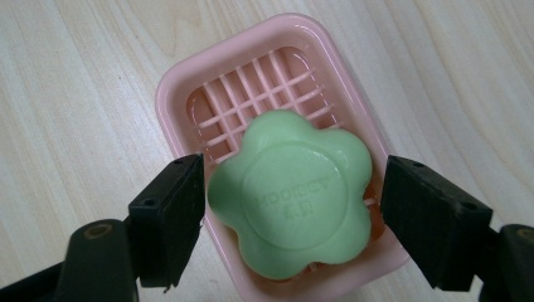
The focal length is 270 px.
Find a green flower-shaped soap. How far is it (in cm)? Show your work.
Position in the image: (286, 190)
Opposite edges: (287, 277), (291, 112)
Span in pixels = √((291 - 287)² + (277 - 112)²) = 165 px
Actual span ≈ 6.2 cm
Depth = focal length × actual span / span in pixels = 270 × 6.2 / 165 = 10.1 cm
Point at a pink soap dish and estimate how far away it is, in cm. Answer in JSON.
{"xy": [275, 68], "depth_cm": 13.5}
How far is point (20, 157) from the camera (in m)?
0.156
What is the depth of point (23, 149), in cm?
15.6
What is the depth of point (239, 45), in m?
0.119
